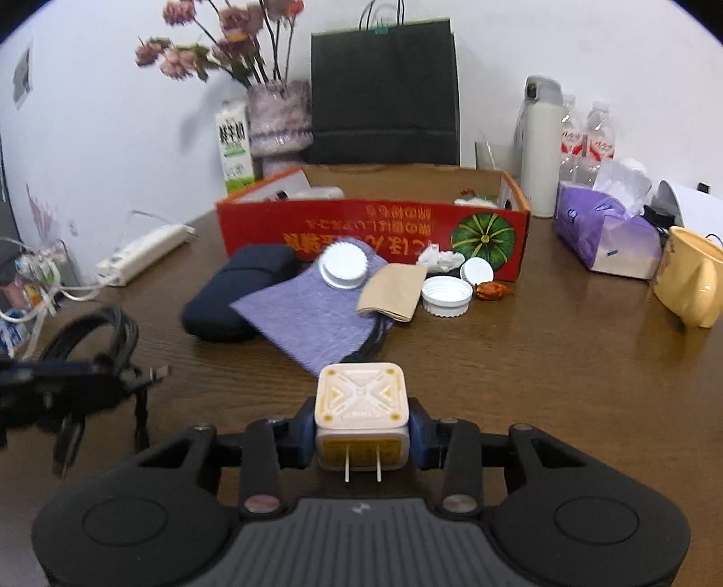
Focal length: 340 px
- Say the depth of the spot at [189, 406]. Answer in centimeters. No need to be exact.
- Around 19 cm.
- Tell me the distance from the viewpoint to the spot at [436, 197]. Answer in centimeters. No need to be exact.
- Around 47 cm.
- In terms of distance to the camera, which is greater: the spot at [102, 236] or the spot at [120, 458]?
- The spot at [102, 236].
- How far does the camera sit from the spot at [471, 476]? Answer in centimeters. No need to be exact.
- Around 7 cm.
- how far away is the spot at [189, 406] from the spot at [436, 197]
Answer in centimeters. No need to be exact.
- Around 43 cm.
